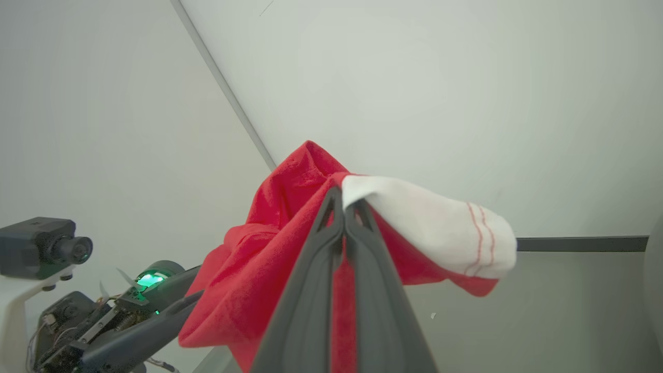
Prompt: Tell me which of pixel [235, 34] and pixel [442, 138] is more distant from the lens.
a: pixel [442, 138] b: pixel [235, 34]
Response: b

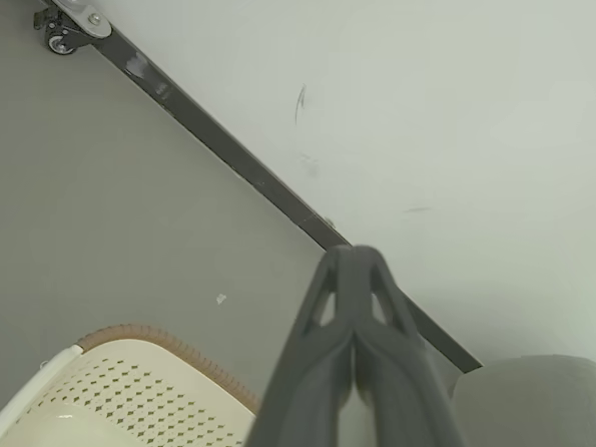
Prompt: Tell me which of pixel [98, 78] and pixel [306, 238] is more distant from the lens.
a: pixel [306, 238] b: pixel [98, 78]
Response: a

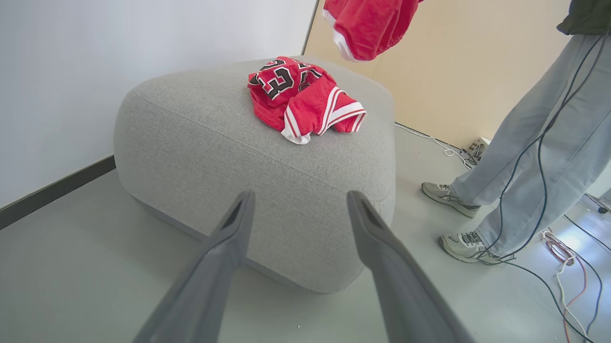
Prompt: Tell me which of pixel [437, 125] and pixel [469, 25] is more distant from the lens.
a: pixel [469, 25] b: pixel [437, 125]
Response: b

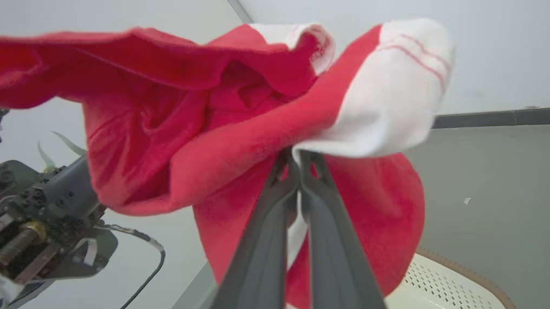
Prompt: Tell me which of pixel [522, 189] and pixel [424, 149] is more distant from the lens.
a: pixel [522, 189] b: pixel [424, 149]
Response: b

